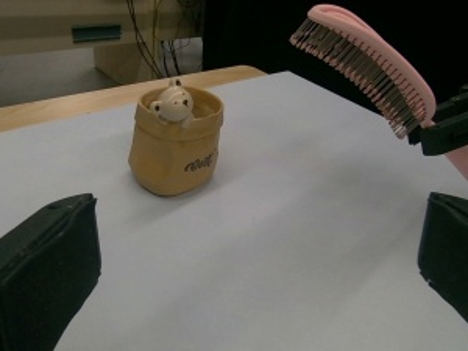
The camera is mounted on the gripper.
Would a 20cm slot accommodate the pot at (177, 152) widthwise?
yep
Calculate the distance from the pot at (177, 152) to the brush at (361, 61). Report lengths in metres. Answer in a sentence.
Measured in 3D, the distance from the pot at (177, 152) to the brush at (361, 61) is 0.155m.
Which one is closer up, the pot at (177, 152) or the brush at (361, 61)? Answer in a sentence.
Measured from the camera, the closer of the pot at (177, 152) and the brush at (361, 61) is the brush.
